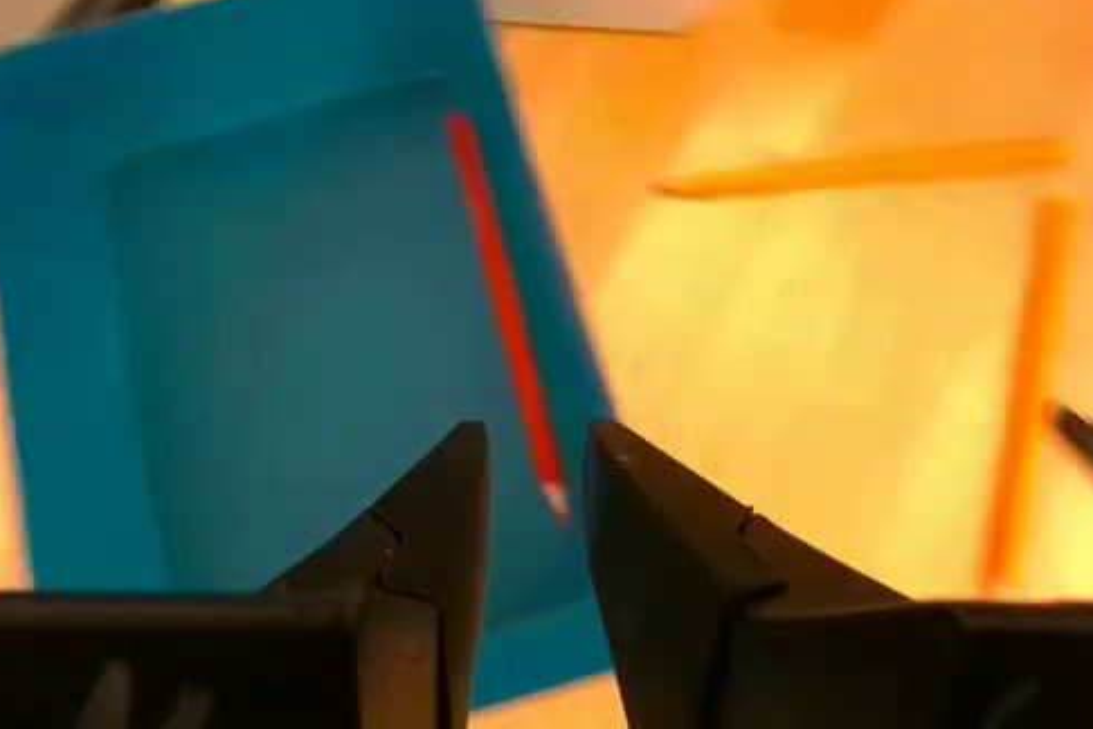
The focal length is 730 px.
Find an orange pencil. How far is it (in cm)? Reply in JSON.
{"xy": [1053, 237], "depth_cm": 29.9}
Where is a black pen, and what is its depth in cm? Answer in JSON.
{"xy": [1087, 435], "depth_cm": 27.7}
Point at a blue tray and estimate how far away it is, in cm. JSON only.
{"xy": [253, 345], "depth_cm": 29.2}
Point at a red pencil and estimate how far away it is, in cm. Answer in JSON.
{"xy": [502, 289], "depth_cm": 29.6}
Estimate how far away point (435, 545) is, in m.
0.067
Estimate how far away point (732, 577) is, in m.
0.061
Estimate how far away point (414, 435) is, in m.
0.283
